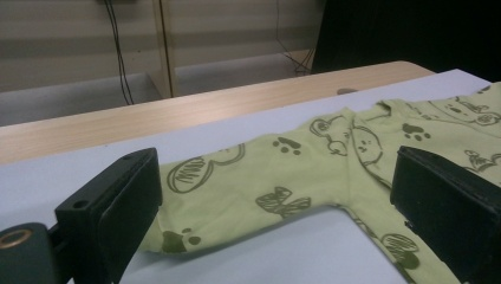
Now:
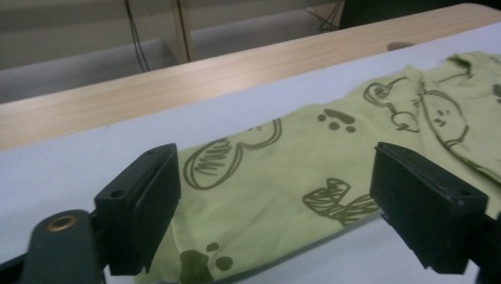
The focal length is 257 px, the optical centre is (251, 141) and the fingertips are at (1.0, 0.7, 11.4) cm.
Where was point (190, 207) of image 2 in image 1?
[171, 204]
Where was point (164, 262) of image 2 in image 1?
[152, 235]
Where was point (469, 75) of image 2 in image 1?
[389, 116]
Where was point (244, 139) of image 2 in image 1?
[215, 157]
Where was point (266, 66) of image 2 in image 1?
[238, 103]
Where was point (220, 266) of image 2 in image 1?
[191, 242]
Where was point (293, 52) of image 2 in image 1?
[261, 93]
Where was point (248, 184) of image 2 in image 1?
[216, 189]
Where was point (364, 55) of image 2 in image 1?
[318, 97]
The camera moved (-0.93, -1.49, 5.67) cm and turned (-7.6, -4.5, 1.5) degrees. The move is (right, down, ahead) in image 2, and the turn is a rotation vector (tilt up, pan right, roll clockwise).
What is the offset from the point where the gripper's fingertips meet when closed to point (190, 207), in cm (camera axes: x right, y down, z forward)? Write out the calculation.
Match in image 1: (171, 204)
Lens distortion: small
Corrected for the turn = (171, 204) rotated by (7.6, 4.5, -1.5) degrees = (195, 170)
Disparity in y = 170 − 207 = -37 px
Pixels from centre = 170 − 141 = 29 px
Depth = (focal length × move down − pixels from centre × move ahead) / disparity = (257 × (-1.49) − 29 × 5.67) / (-37) = (-382.93 − 164.43) / (-37) = -547.36 / (-37) = 14.8 cm
Right of the camera = (x − centre x) × depth / focal length = (190 − 251) × 14.8 / 257 = -3.5 cm
Down from the camera = (y − centre y) × depth / focal length = (207 − 141) × 14.8 / 257 = 3.8 cm
Offset = (right, down, depth) − fingertips = (-3.5, 3.8, 14.8) − (1.0, 0.7, 11.4) = (-4.5, 3.1, 3.4) cm
Between the fingers? no
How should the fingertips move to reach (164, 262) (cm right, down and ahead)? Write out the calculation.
Match in image 1: (152, 235)
Lens distortion: small
Corrected for the turn = (152, 235) rotated by (7.6, 4.5, -1.5) degrees = (180, 198)
Disparity in y = 198 − 262 = -64 px
Pixels from centre = 198 − 141 = 57 px
Depth = (focal length × move down − pixels from centre × move ahead) / disparity = (257 × (-1.49) − 57 × 5.67) / (-64) = (-382.93 − 323.19) / (-64) = -706.12 / (-64) = 11.0 cm
Right of the camera = (x − centre x) × depth / focal length = (164 − 251) × 11.0 / 257 = -3.7 cm
Down from the camera = (y − centre y) × depth / focal length = (262 − 141) × 11.0 / 257 = 5.2 cm
Offset = (right, down, depth) − fingertips = (-3.7, 5.2, 11.0) − (1.0, 0.7, 11.4) = (-4.7, 4.5, -0.4) cm
Between the fingers? no
